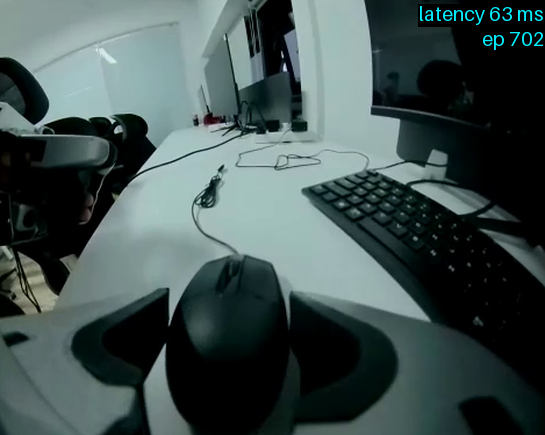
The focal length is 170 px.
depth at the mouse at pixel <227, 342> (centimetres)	7.6
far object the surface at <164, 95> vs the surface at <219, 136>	surface at <164, 95>
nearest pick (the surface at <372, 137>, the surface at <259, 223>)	surface at <259, 223>
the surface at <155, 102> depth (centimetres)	179.3
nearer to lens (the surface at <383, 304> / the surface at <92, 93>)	surface at <383, 304>
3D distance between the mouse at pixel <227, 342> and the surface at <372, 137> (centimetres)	60.5
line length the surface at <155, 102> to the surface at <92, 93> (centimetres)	97.8
